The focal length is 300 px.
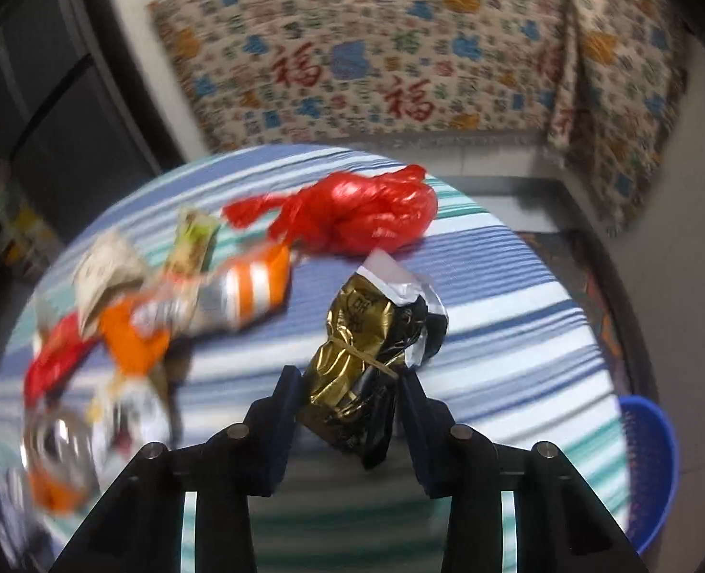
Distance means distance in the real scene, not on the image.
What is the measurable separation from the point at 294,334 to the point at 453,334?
8.1 cm

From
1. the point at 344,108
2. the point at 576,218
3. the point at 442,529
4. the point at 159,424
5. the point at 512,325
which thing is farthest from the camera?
the point at 576,218

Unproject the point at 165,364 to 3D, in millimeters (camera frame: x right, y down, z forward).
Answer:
(-114, 46, 149)

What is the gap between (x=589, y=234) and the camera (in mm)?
650

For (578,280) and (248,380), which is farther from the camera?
(578,280)

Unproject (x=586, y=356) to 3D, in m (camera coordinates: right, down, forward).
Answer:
(0.125, 0.035, 0.116)

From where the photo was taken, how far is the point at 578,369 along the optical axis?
113 mm

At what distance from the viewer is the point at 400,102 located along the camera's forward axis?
1.976 feet

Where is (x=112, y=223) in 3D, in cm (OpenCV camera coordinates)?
(-31.0, -8.7, 28.2)

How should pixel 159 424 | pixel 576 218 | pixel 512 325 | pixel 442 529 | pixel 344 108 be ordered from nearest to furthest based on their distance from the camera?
pixel 442 529
pixel 159 424
pixel 512 325
pixel 344 108
pixel 576 218

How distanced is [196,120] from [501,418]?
0.868 metres

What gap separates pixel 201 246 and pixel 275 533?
17.7 centimetres

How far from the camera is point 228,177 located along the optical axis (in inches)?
10.72

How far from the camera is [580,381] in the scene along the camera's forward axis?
110 millimetres

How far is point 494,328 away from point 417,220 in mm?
69

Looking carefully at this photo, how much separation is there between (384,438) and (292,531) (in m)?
0.060

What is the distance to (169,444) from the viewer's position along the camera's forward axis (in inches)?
4.36

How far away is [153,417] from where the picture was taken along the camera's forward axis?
4.09 inches

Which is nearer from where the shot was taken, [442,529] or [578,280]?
[442,529]

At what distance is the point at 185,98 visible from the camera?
0.558m

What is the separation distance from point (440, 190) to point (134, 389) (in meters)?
0.230

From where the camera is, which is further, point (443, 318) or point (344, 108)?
point (344, 108)

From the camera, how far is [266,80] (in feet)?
1.805
